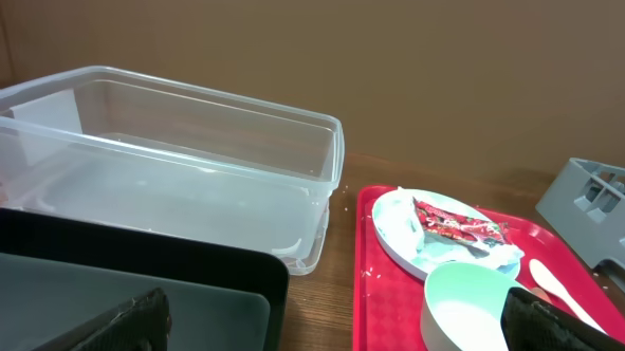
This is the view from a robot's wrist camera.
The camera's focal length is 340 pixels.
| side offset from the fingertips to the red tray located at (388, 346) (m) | right by 0.043 |
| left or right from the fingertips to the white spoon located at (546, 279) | right |
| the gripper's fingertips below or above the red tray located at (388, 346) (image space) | above |
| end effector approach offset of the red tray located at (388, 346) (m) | 0.129 |
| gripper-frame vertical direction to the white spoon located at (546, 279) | down |
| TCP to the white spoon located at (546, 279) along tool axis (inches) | 9.6 |
